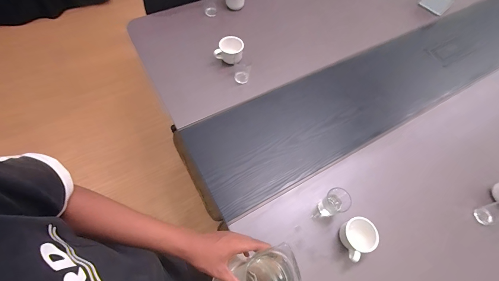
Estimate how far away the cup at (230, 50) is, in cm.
96.7
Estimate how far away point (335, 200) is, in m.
0.69
